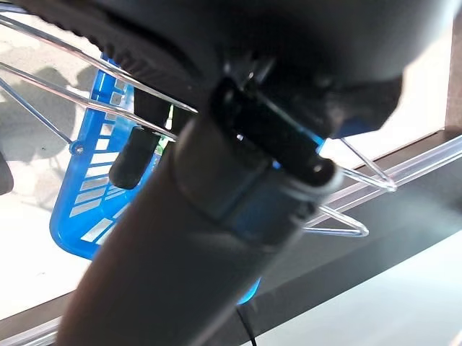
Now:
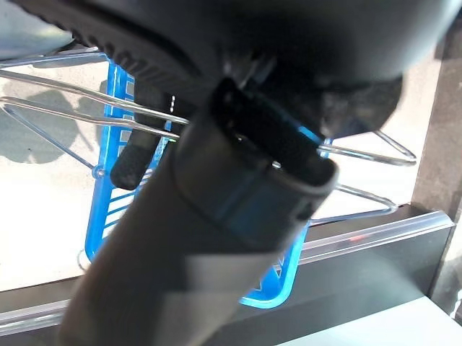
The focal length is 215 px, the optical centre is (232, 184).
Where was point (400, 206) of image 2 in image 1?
[434, 133]
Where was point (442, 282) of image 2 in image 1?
out of view
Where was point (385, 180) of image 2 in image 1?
[416, 106]
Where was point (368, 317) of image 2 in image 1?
[420, 254]
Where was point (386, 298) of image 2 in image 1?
[436, 231]
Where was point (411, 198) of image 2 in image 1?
[444, 123]
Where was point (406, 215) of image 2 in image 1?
[442, 140]
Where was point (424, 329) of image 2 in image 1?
out of view
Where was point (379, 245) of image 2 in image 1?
[424, 174]
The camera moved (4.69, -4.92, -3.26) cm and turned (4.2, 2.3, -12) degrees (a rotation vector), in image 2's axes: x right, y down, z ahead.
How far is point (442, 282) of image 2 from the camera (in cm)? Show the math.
In image 1: out of view, so can't triangulate
Depth by eye ≈ 65.5 cm
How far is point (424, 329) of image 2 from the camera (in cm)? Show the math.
In image 1: out of view, so can't triangulate
Depth by eye ≈ 60.0 cm
